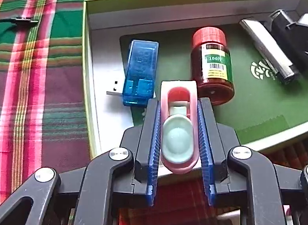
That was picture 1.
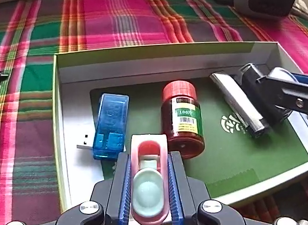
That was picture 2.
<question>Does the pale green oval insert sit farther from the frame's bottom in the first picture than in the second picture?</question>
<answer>Yes.</answer>
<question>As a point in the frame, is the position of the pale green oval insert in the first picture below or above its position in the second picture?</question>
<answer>Above.</answer>
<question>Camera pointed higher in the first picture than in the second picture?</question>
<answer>No.</answer>
